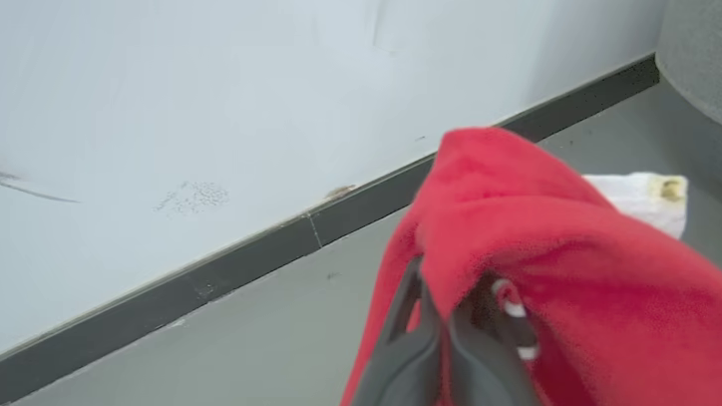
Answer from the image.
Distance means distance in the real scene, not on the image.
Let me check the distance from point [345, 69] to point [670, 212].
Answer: 11.3 inches
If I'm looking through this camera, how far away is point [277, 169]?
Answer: 15.5 inches
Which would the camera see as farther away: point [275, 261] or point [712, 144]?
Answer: point [275, 261]
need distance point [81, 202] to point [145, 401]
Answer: 6.1 inches
